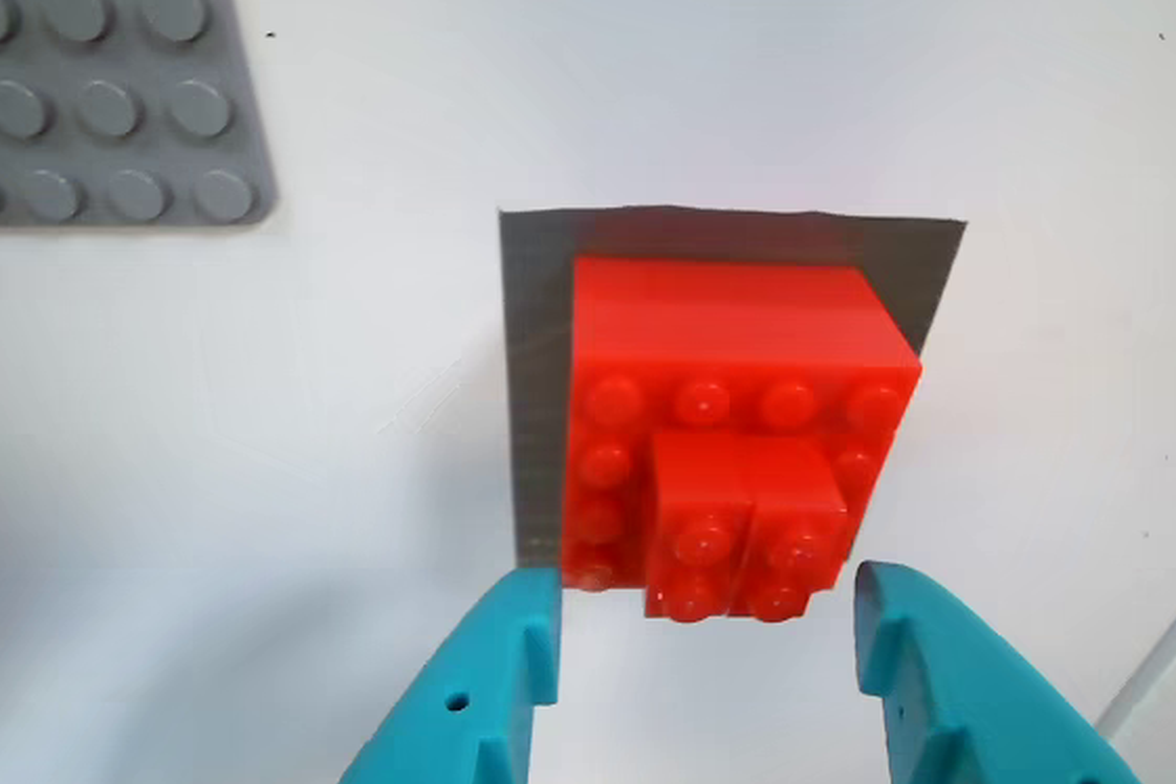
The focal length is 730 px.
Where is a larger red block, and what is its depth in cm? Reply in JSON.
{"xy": [743, 390], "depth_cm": 6.5}
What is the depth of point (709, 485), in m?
0.062
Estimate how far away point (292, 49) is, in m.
0.064
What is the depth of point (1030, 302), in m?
0.084
